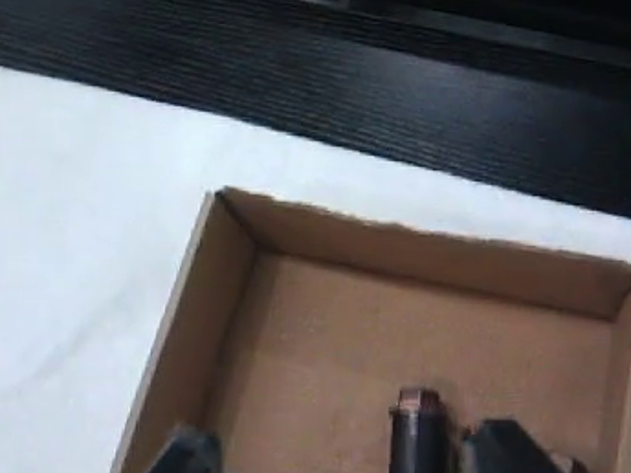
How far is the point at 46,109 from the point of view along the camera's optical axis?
0.385 meters

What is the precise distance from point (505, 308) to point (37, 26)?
0.239 m

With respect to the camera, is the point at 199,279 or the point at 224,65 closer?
the point at 199,279

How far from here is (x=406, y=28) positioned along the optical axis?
14.78 inches

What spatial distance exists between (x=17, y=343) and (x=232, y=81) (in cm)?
13.5

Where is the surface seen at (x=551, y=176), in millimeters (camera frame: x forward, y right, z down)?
(341, 90, -23)

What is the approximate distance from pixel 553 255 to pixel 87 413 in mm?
176

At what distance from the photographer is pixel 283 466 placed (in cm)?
31.5

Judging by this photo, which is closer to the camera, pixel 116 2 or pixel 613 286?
pixel 613 286

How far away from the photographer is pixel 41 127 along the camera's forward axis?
1.254ft

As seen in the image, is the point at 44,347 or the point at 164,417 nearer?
the point at 164,417

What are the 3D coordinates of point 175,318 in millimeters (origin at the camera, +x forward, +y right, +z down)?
(282, -44, 25)

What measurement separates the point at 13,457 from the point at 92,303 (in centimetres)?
6.2

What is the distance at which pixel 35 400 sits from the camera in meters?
0.338

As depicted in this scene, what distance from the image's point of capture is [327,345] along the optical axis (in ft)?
1.076

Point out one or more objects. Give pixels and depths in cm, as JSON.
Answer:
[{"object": "cardboard box", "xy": [296, 387], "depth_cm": 32.4}]

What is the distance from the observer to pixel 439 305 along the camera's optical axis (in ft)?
1.077

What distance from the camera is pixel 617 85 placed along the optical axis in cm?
35.2
